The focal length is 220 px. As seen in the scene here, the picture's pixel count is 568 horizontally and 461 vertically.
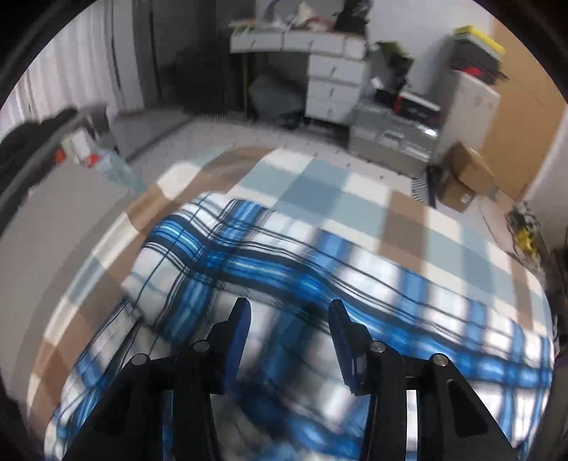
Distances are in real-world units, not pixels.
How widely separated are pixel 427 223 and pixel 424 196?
3.133ft

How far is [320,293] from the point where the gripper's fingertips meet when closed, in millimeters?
47

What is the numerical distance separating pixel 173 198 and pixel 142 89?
98.44 inches

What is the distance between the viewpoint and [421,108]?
77.5 cm

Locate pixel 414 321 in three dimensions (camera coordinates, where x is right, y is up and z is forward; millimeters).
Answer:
(109, -68, 163)

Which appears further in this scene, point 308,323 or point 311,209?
point 311,209

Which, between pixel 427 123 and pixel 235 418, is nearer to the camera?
pixel 235 418

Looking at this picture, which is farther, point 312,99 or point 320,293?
point 312,99

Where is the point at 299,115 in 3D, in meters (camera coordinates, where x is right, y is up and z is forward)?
(0.057, 0.903, 1.343)

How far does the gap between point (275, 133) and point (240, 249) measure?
4.323ft

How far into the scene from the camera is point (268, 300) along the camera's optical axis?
0.545 feet

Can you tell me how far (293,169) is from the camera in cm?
28.1

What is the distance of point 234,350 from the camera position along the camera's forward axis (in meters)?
0.07

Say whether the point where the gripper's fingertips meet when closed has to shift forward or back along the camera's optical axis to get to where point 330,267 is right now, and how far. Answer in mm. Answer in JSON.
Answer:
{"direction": "forward", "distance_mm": 59}

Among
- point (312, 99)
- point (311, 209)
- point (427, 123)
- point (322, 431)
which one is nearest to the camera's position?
point (322, 431)

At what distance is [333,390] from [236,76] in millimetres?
1845

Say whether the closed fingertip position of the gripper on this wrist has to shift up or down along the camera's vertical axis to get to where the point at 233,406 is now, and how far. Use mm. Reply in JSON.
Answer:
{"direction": "down", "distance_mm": 78}

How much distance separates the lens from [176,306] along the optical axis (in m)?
0.15

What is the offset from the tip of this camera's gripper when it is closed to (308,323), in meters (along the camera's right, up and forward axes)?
(0.012, -0.023, 0.028)

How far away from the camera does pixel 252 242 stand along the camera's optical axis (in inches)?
7.66

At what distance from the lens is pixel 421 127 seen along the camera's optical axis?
832mm

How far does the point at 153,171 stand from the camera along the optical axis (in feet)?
3.37

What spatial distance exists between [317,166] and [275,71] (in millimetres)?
1543

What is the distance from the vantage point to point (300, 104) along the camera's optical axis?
1.31 metres

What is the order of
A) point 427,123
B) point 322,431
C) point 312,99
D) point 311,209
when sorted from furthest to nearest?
point 312,99 → point 427,123 → point 311,209 → point 322,431

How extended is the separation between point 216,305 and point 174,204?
0.14 meters

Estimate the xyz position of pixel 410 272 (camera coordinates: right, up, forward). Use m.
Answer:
(0.119, -0.028, 0.194)
